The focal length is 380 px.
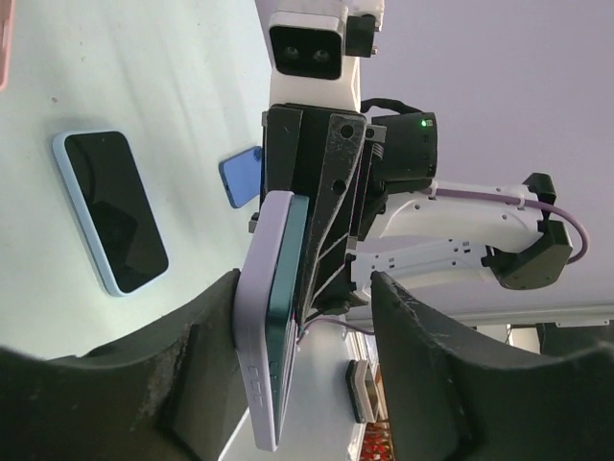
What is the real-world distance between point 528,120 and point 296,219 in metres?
0.743

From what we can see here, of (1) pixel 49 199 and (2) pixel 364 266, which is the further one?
(2) pixel 364 266

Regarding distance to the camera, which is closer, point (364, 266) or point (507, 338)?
point (364, 266)

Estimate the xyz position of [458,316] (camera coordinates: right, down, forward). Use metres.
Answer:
(0.354, 0.198, 0.894)

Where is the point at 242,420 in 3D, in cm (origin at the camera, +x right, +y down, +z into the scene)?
(-9.0, 24.7, 49.3)

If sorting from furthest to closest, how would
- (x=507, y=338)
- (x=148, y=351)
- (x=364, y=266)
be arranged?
1. (x=507, y=338)
2. (x=364, y=266)
3. (x=148, y=351)

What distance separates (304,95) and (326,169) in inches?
2.04

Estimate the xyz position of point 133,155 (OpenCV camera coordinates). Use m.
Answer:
(-0.183, -0.081, 0.386)

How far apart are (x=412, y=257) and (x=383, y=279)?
0.410m

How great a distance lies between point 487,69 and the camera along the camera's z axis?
2.336 ft

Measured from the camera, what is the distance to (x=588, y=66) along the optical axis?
0.664 meters

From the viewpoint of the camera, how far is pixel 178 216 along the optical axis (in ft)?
1.441

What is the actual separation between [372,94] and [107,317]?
2.186ft

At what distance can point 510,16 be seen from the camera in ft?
2.203

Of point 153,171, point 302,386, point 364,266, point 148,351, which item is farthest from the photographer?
point 302,386

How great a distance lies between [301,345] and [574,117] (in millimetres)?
670

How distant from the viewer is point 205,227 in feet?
1.591

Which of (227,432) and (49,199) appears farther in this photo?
(227,432)

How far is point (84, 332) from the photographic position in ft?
1.013

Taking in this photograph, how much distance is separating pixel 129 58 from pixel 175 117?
79 millimetres

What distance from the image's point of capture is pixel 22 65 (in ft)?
0.955

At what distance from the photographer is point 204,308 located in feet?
0.332

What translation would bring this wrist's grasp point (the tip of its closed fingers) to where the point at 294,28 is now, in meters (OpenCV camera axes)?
(-0.007, -0.127, 0.049)

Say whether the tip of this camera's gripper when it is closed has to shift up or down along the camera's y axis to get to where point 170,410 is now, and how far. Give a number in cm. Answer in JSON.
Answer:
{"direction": "down", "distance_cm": 1.7}

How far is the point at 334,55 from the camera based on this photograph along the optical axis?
20.8cm

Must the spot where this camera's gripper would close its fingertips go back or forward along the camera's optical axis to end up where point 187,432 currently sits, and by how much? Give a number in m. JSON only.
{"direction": "back", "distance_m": 0.067}

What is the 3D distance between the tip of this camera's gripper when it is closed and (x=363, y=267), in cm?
42.0
